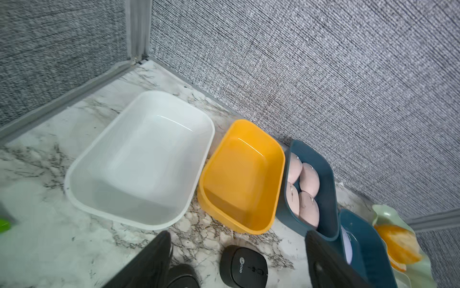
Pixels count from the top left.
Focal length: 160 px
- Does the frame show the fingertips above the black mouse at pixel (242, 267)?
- yes
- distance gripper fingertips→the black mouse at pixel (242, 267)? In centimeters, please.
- 22.2 cm
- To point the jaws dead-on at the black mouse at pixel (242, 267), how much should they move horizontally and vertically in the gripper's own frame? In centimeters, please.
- 1.3 cm to the right, 20.2 cm down
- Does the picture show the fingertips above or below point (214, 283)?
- above
